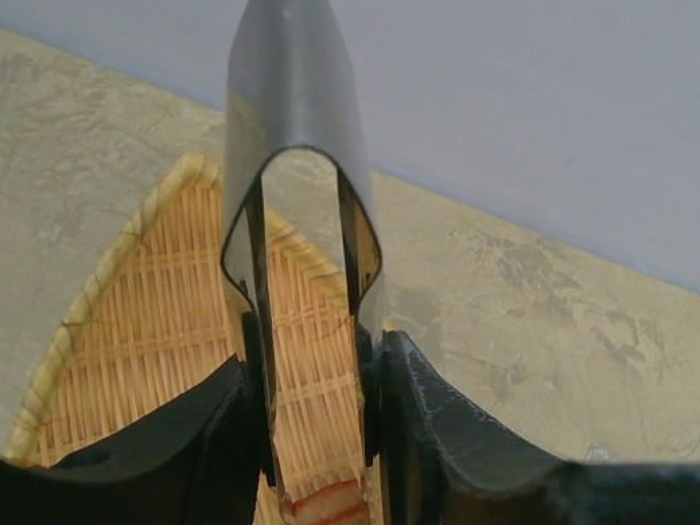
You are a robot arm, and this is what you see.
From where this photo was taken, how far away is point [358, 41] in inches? 12.4
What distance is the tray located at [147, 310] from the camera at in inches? 11.2
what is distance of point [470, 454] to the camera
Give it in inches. 3.0
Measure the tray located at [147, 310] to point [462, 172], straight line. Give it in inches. 8.6
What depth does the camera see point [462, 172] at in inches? 15.2
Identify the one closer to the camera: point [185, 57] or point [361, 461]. point [361, 461]
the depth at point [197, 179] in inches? 11.2
